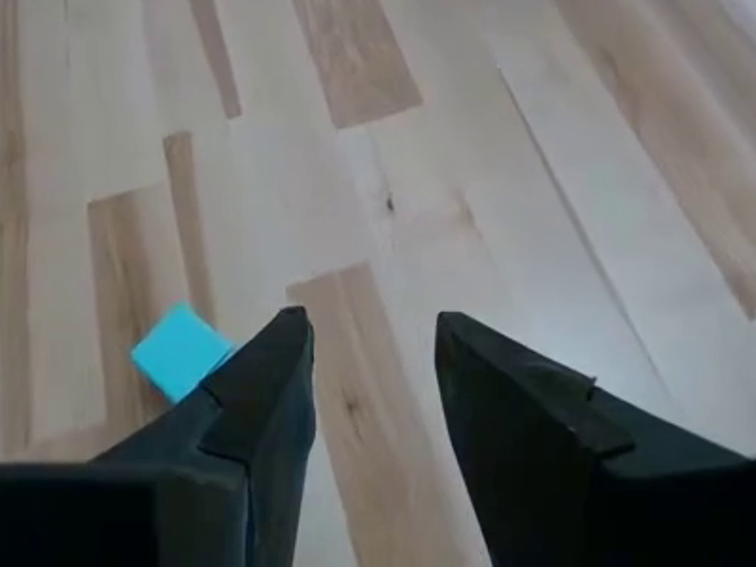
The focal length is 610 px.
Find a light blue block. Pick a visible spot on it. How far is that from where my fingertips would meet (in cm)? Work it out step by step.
Where the fingertips would meet: at (383, 334), depth ~ 10.9 cm
Light blue block: at (184, 350), depth ~ 23.5 cm
Forward = object depth - fingertip depth = 23.5 - 10.9 = 12.6 cm
Right of the fingertips ~ -6.4 cm
Down from the fingertips ~ 2.8 cm
Straight-line distance = sqrt(forward**2 + right**2 + down**2) = sqrt(12.6**2 + (-6.4)**2 + 2.8**2) = 14.4 cm
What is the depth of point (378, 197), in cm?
29.2
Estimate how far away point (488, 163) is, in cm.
29.3
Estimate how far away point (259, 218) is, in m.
0.295
